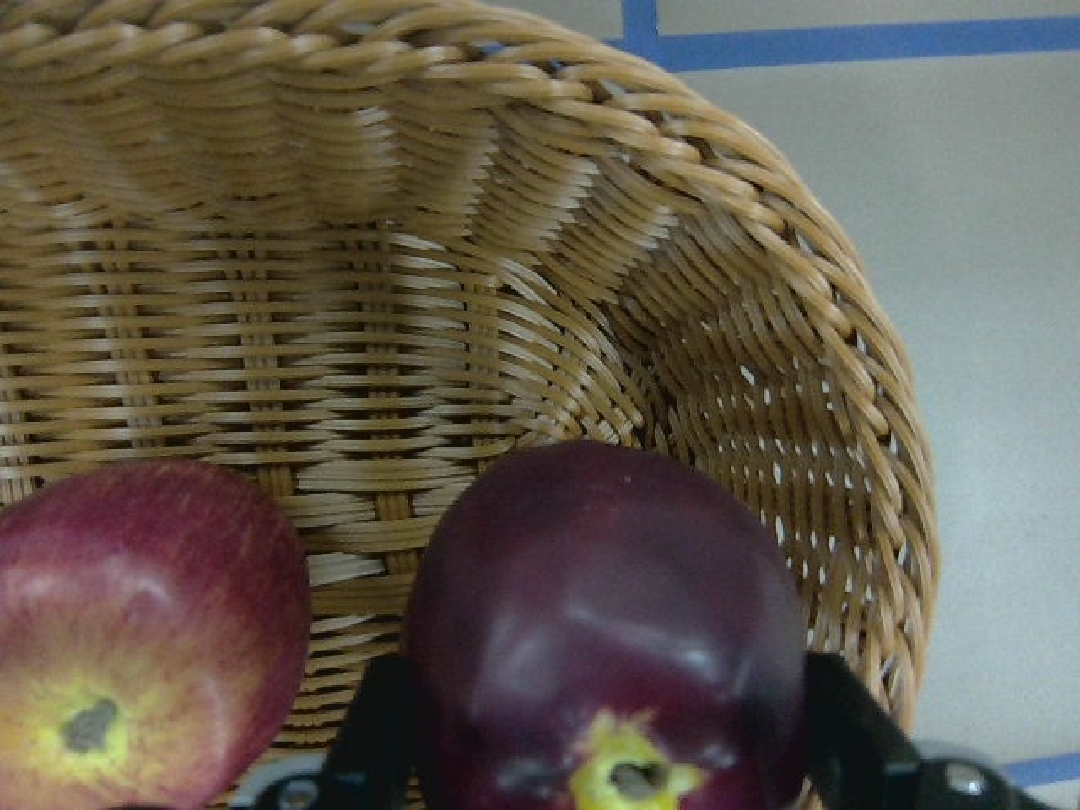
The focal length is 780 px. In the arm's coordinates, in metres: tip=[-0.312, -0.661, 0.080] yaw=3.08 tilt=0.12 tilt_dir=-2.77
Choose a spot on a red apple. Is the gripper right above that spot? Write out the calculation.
Red apple: at (156, 591)
Where the gripper would land: (601, 687)
Offset right in the picture: about -0.085 m
Offset up in the picture: about 0.026 m
Picture right, in the arm's axes = (cos(yaw), sin(yaw)) = (cos(3.08), sin(3.08)) = (-0.998, 0.062)
Picture up, in the arm's axes = (-sin(yaw), cos(yaw)) = (-0.062, -0.998)
Move = offset right * picture right + offset up * picture up = -0.085 * (-0.998, 0.062) + 0.026 * (-0.062, -0.998) = (0.083, -0.031) m
Goal = tip + move = (-0.312, -0.661) + (0.083, -0.031) = (-0.229, -0.692) m
Distance to move = sqrt(0.083^2 + (-0.031)^2) = 0.089 m
Lined up (within 0.02 m)? 0.089 >= 0.02, so no
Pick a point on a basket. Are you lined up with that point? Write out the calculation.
Basket: at (343, 252)
Where the gripper would land: (601, 687)
Offset right in the picture: about -0.057 m
Offset up in the picture: about 0.097 m
Picture right, in the arm's axes = (cos(yaw), sin(yaw)) = (cos(3.08), sin(3.08)) = (-0.998, 0.062)
Picture up, in the arm's axes = (-sin(yaw), cos(yaw)) = (-0.062, -0.998)
Move = offset right * picture right + offset up * picture up = -0.057 * (-0.998, 0.062) + 0.097 * (-0.062, -0.998) = (0.051, -0.100) m
Goal = tip + move = (-0.312, -0.661) + (0.051, -0.100) = (-0.261, -0.761) m
Distance to move = sqrt(0.051^2 + (-0.100)^2) = 0.112 m
Lined up (within 0.02 m)? 0.112 >= 0.02, so no
